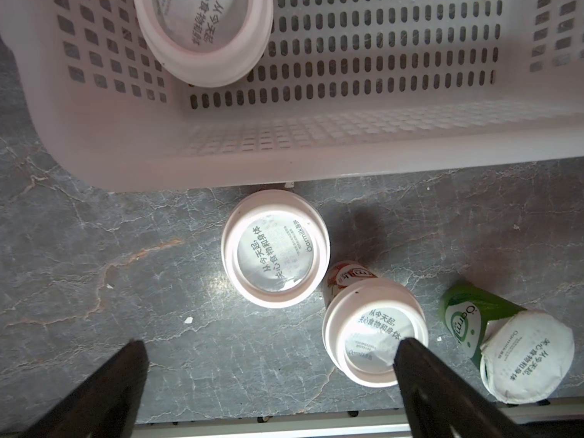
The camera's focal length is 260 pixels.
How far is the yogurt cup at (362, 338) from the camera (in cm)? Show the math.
Real size ≈ 6.7 cm
Endpoints: (345, 373), (391, 281)
Size in pixels = √((391 − 345)² + (373 − 281)²) = 103 px
Distance from the camera = focal length × real size ÷ size in pixels = 260 × 6.7 ÷ 103 = 16.9 cm
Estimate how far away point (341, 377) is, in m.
0.271
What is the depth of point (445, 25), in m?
0.205
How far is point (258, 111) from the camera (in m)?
0.216
